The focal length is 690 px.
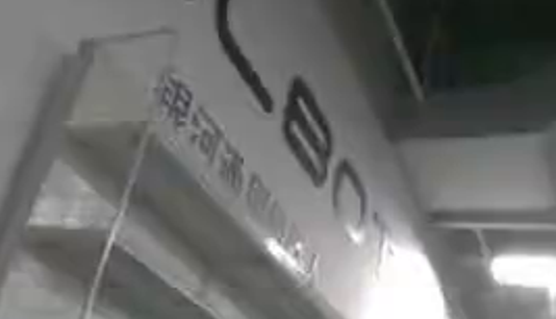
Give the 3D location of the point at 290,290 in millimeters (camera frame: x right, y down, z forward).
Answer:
(49, 573, 3003)

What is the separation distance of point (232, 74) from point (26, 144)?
4.252 feet

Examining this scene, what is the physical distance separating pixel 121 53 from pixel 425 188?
4.103 m

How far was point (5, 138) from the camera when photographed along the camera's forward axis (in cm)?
188.2

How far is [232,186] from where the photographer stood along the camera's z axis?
121.39 inches

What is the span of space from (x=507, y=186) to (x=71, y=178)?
4253mm

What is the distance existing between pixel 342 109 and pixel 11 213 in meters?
2.766

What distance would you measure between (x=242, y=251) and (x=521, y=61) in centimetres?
331.5

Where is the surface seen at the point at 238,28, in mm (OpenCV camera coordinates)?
(-187, -582, 3153)

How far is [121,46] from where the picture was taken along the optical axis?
6.771 ft

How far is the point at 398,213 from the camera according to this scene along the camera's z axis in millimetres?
5483

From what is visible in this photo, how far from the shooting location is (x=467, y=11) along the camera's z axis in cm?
528.7

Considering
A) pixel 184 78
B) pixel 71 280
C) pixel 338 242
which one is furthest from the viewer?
pixel 338 242

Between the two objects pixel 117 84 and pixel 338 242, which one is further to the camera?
pixel 338 242

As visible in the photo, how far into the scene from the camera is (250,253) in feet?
8.681

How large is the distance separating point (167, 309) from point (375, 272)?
288.5 centimetres

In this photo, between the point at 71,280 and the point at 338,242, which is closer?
the point at 71,280

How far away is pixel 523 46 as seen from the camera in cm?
522.9

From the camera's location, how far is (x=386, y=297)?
5.152 meters

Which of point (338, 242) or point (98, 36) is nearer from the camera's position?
point (98, 36)

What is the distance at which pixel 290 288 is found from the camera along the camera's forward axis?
2977mm

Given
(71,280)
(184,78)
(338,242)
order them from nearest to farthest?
(71,280)
(184,78)
(338,242)

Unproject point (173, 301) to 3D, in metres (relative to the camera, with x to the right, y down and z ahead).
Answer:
(-0.343, 0.462, 2.208)
